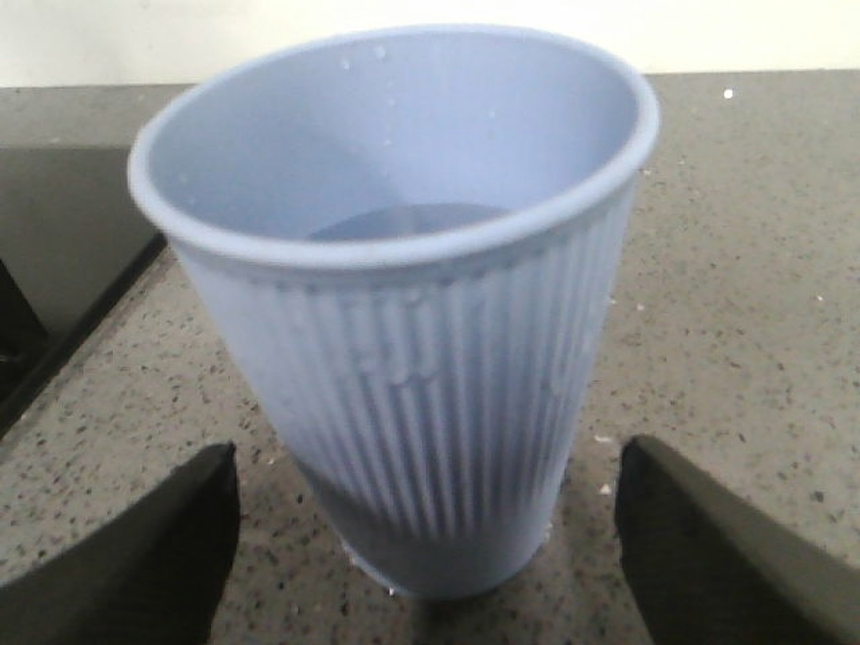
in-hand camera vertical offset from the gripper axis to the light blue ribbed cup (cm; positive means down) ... -3.7
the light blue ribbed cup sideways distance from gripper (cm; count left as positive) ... +0.4
